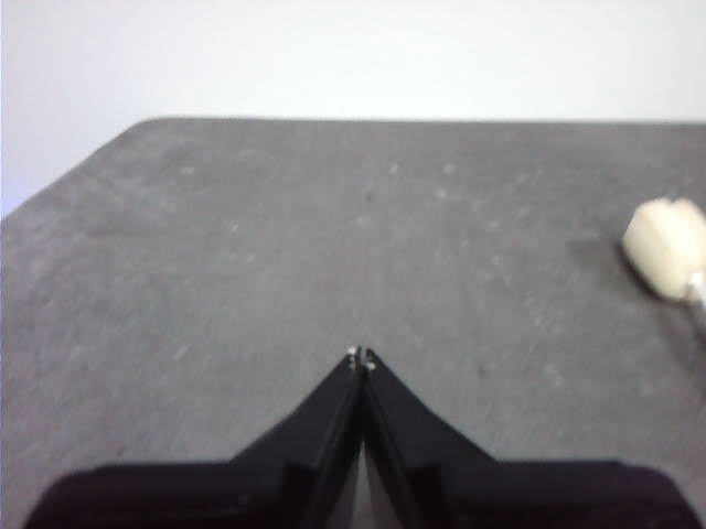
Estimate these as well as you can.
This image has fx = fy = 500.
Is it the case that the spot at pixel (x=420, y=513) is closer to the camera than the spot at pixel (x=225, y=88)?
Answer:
Yes.
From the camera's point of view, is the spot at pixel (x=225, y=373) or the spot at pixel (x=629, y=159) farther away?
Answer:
spot at pixel (x=629, y=159)
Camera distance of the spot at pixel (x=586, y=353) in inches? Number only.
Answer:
12.6
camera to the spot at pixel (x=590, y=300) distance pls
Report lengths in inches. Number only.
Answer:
14.5
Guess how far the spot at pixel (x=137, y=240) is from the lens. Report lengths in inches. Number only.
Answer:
17.5
